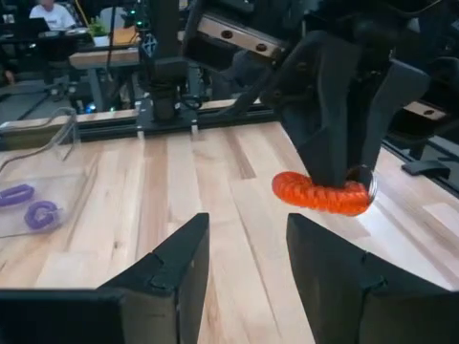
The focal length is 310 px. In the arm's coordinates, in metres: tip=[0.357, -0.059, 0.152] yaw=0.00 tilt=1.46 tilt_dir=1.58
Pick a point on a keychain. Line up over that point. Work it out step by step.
Keychain: pixel (320, 194)
Where the gripper would land: below the image
Offset right in the image ≈ 0.036 m
Offset up in the image ≈ 0.041 m
Image right, in the arm's axes = (cos(yaw), sin(yaw)) = (cos(0.00), sin(0.00)) = (1.000, 0.000)
Image up, in the arm's axes = (-sin(yaw), cos(yaw)) = (0.000, 1.000)
Move = offset right × image right + offset up × image up = 0.036 × (1.000, 0.000) + 0.041 × (0.000, 1.000) = (0.036, 0.041) m
Target = tip + move = (0.357, -0.059) + (0.036, 0.041) = (0.393, -0.018) m
Length of the move = √(0.036² + 0.041²) = 0.055 m
Lined up to begin with (within 0.02 m)? 0.055 ≥ 0.02, so no
